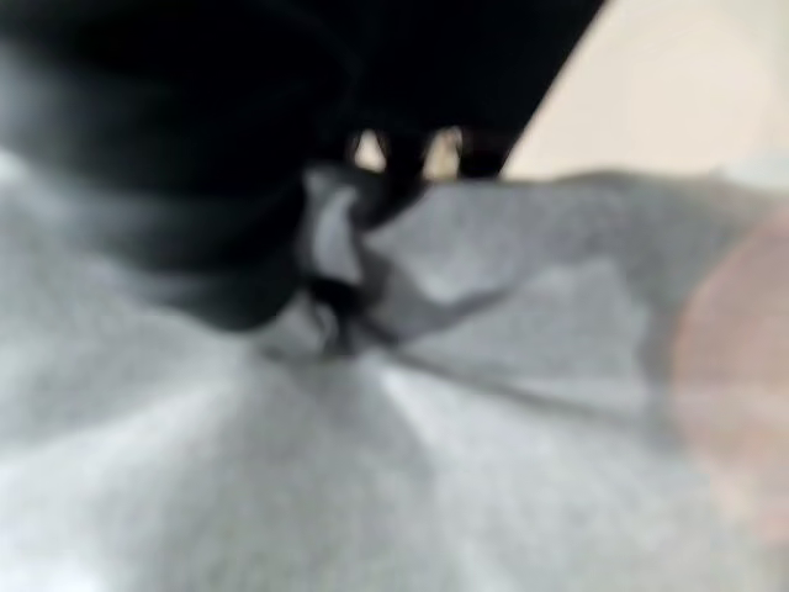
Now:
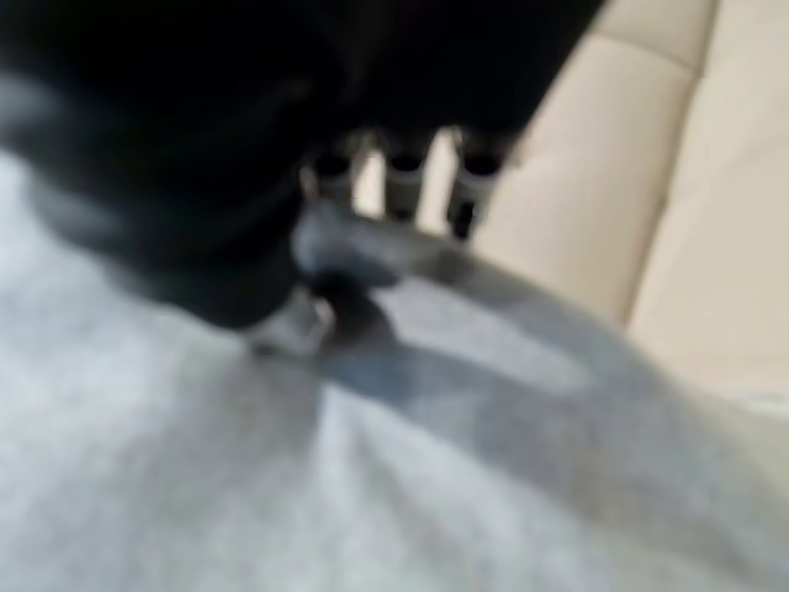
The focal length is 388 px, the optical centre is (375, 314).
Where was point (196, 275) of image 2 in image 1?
on the gripper
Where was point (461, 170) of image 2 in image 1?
on the gripper
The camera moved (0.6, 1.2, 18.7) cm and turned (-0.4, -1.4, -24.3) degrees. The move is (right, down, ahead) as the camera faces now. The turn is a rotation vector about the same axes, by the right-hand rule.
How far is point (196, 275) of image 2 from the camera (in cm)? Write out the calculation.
Match in image 1: it moves with the camera, so can't triangulate
Depth by eye ≈ 6.6 cm
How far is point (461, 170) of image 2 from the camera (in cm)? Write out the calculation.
Match in image 1: it moves with the camera, so can't triangulate
Depth by eye ≈ 10.1 cm
